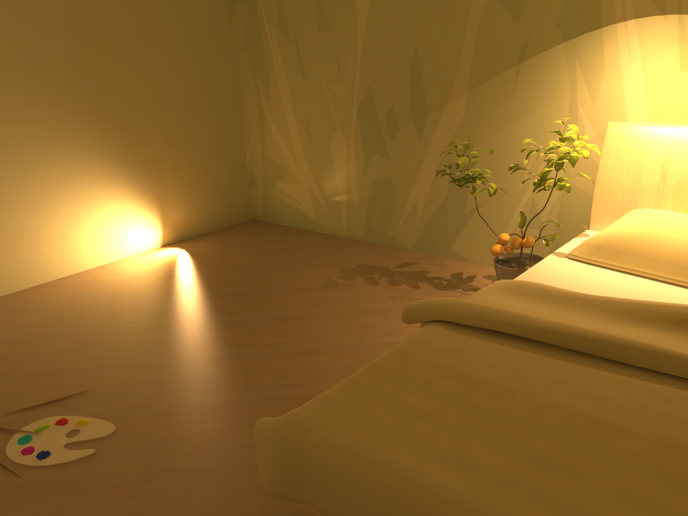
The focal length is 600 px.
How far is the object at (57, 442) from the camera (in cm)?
216.8
